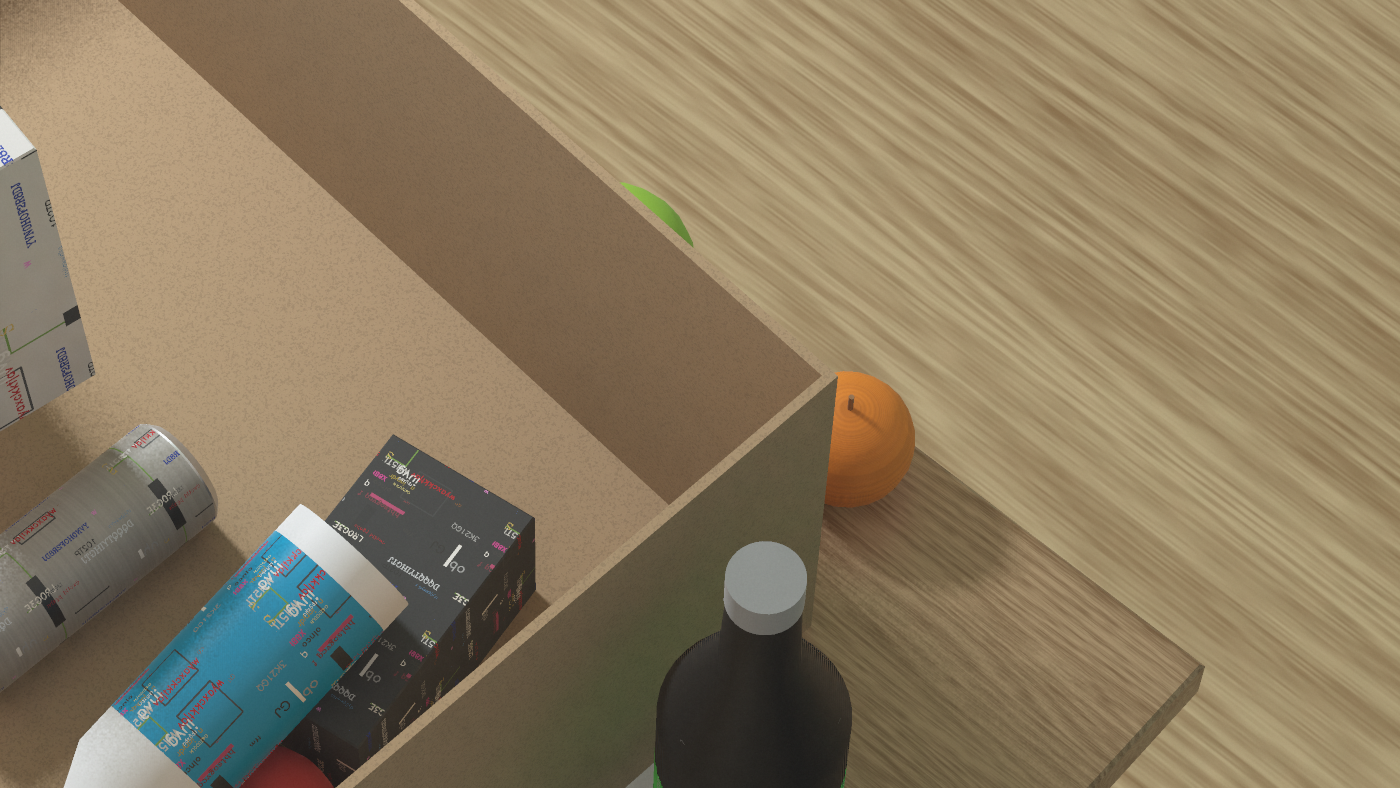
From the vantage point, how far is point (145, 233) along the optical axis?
2.028 meters

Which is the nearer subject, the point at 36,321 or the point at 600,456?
the point at 36,321

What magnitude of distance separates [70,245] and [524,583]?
279 mm

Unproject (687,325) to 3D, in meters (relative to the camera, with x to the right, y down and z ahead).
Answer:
(-0.005, -0.028, 1.821)

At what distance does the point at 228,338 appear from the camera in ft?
6.568

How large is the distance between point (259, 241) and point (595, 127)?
1.158 meters

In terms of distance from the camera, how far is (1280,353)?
309.4cm

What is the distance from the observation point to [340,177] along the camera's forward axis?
201.7 centimetres

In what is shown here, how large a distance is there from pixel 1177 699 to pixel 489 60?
1366mm

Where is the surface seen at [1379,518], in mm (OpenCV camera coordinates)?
(466, 85, 3031)

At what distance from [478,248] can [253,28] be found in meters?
0.148

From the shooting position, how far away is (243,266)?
2021 mm

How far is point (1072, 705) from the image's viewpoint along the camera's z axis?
192.5cm

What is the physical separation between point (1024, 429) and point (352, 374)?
1131mm

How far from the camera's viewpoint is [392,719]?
1849mm

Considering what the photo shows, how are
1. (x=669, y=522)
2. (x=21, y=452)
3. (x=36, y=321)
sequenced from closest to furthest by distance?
(x=669, y=522), (x=36, y=321), (x=21, y=452)

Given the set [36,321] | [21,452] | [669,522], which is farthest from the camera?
[21,452]

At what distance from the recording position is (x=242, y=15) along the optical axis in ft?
6.499

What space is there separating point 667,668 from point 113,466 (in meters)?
0.264

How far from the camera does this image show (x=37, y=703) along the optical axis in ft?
6.264

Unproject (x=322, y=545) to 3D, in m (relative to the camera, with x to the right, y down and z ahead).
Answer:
(-0.153, 0.061, 1.795)
